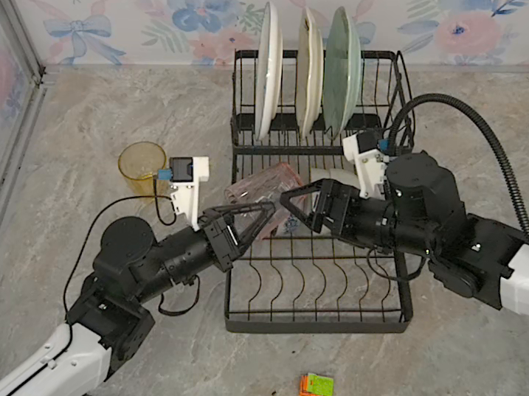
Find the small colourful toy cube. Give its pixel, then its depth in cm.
(310, 385), 79.3 cm
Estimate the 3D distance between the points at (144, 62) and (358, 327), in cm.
73.9
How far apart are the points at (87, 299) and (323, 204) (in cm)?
29.3
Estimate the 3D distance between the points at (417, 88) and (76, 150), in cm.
72.8
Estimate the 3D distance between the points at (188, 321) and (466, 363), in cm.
43.4
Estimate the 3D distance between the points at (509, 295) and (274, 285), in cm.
44.6
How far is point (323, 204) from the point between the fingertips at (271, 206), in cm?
8.9
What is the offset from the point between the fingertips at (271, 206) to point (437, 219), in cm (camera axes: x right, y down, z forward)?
17.5, -0.7, -13.9
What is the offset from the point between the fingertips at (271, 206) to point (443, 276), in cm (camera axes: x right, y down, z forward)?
18.1, 5.3, -13.9
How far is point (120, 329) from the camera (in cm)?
59.6
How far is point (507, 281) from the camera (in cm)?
53.8
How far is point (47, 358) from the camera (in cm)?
53.8
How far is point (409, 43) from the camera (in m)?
1.231
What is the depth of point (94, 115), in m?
1.144
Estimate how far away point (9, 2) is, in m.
1.106
